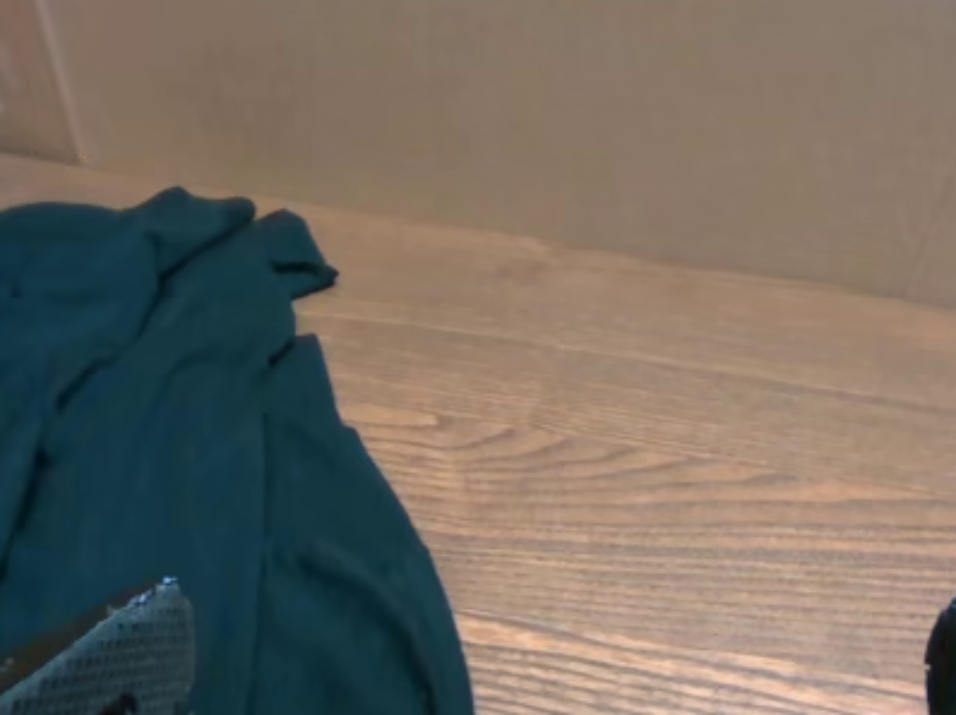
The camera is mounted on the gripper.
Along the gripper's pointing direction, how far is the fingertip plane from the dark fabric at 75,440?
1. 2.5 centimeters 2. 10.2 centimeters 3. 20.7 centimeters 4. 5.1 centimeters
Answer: 3. 20.7 centimeters
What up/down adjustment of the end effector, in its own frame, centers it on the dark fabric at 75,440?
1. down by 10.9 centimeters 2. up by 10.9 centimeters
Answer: 1. down by 10.9 centimeters
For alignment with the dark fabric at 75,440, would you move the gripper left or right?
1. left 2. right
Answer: 1. left
